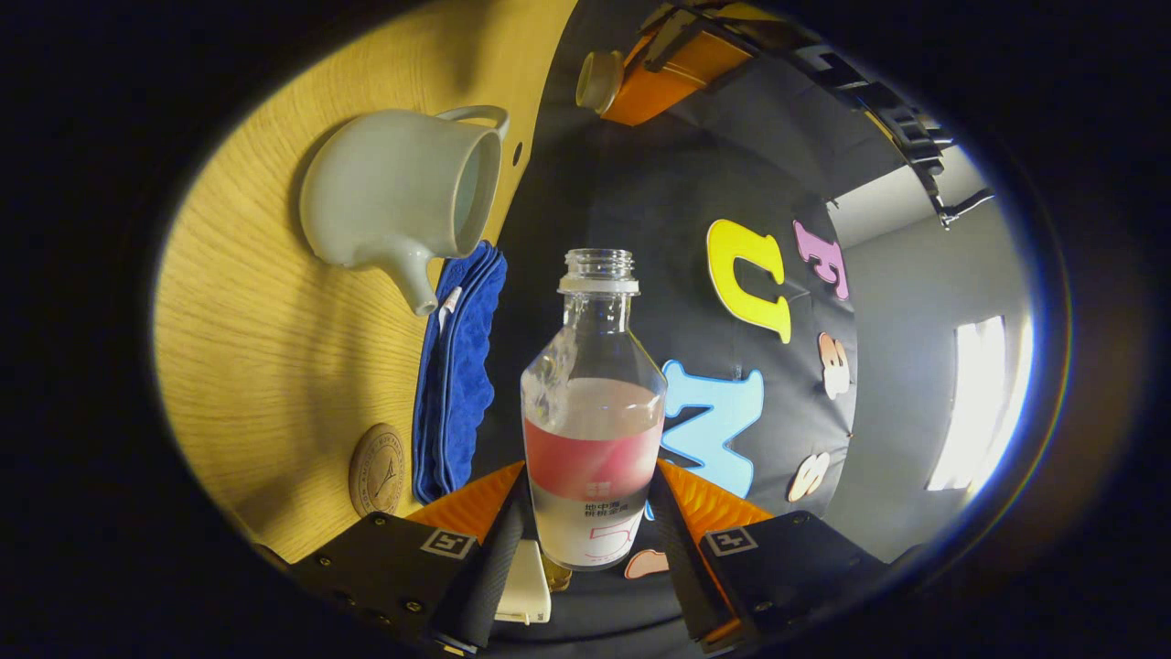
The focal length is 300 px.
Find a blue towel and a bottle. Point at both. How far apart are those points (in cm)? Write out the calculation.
Blue towel: at (453, 394), depth ≈ 24.4 cm
Bottle: at (591, 381), depth ≈ 9.1 cm
Offset in the image plane ≈ 13.1 cm
Depth offset = 24.4 - 9.1 = 15.3 cm
Straight-line distance = √(offset in the image plane² + depth offset²) = √(13.1² + 15.3²) = 20.1 cm
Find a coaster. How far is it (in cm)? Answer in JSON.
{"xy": [376, 463], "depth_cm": 13.1}
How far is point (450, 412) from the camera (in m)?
0.234
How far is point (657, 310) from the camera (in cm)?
56.0
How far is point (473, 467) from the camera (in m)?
0.429
